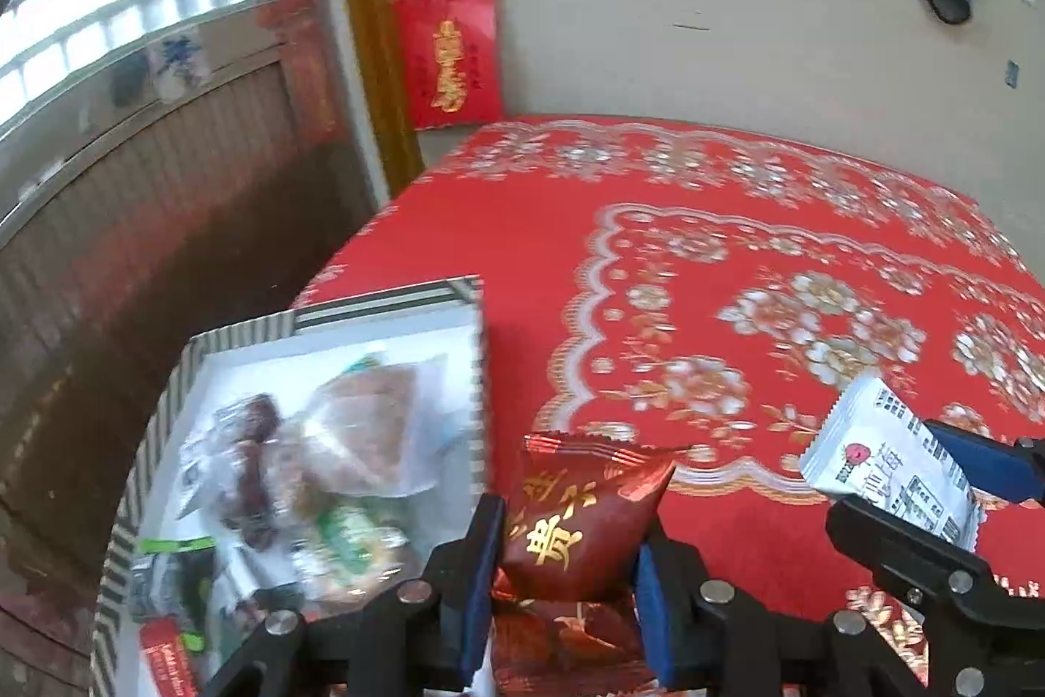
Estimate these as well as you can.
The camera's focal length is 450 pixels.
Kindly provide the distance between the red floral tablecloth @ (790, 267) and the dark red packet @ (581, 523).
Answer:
0.310 metres
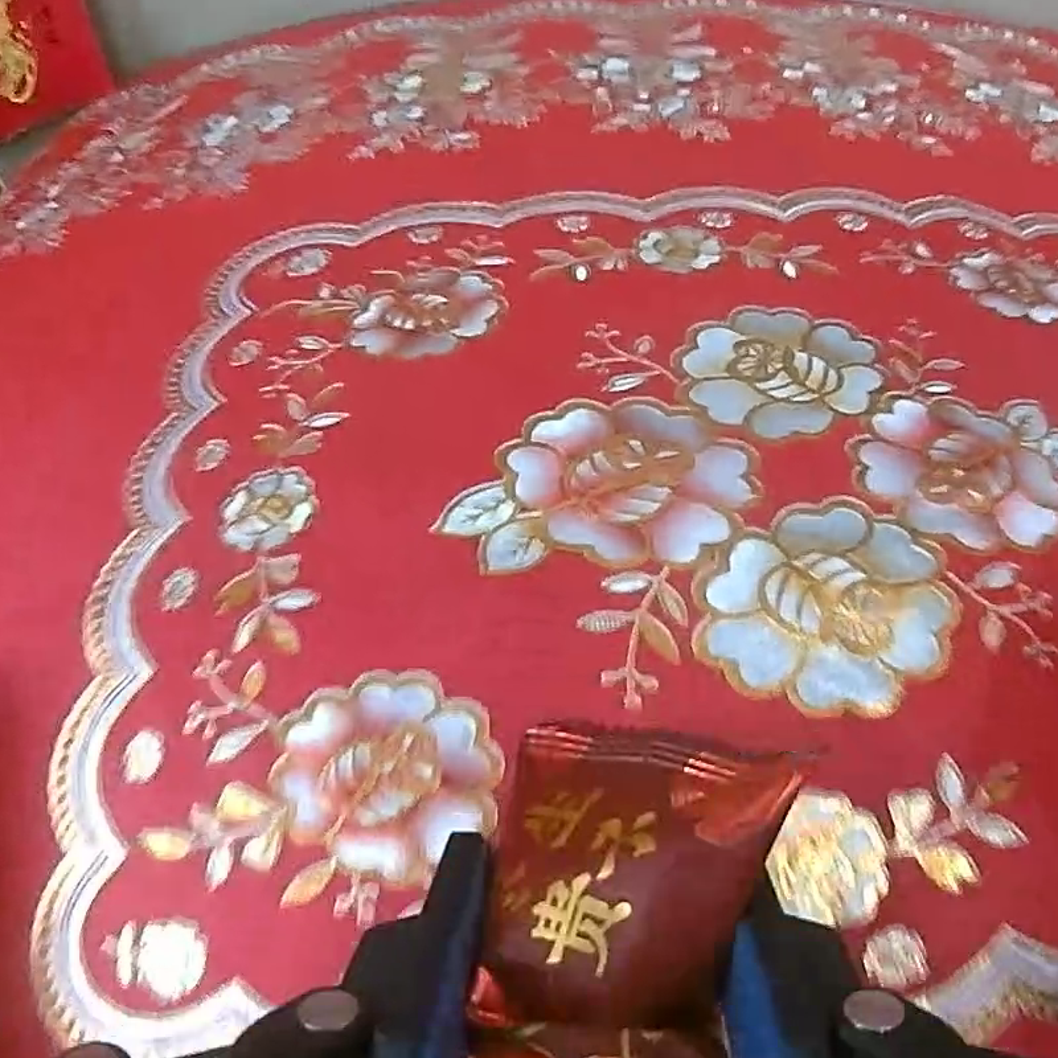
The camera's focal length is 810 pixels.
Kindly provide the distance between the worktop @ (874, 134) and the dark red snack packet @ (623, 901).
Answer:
0.341 metres
